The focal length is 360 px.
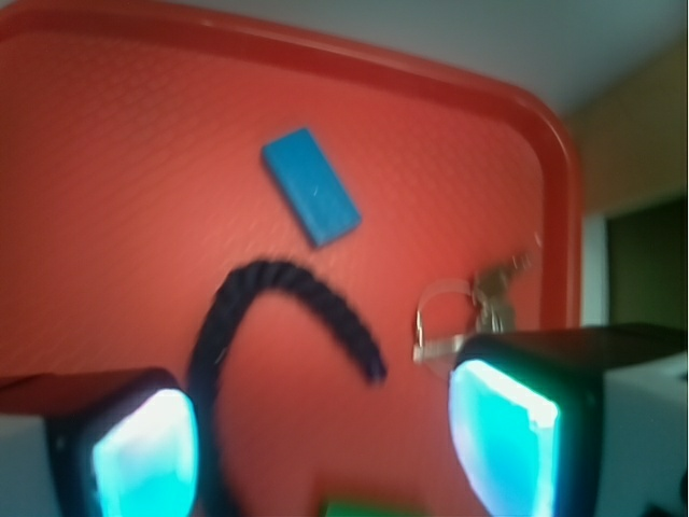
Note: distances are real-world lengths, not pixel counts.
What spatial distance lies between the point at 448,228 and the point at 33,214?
0.752 feet

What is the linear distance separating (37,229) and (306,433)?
17.6 cm

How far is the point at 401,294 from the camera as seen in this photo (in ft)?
0.659

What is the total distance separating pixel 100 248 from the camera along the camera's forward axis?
0.587 ft

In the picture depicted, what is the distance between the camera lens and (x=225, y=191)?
19.4cm

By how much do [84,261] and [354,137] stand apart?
163 millimetres

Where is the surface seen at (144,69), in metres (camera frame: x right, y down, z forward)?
(-0.105, -0.112, 0.195)

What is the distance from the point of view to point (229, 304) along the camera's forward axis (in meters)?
0.184

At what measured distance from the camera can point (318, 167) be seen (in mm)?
196

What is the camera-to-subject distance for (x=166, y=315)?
18.0cm

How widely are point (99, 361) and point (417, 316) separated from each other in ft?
0.553

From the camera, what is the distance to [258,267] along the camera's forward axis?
18.9 centimetres

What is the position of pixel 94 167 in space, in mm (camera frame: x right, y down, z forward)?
(-125, -52, 184)

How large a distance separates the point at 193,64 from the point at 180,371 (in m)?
0.172

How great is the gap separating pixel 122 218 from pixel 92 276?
1.32 inches

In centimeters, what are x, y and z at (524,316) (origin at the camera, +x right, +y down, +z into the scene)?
(11.9, 3.2, 21.0)

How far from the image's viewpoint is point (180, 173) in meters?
0.191

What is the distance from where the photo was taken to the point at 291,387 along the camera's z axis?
0.606 feet
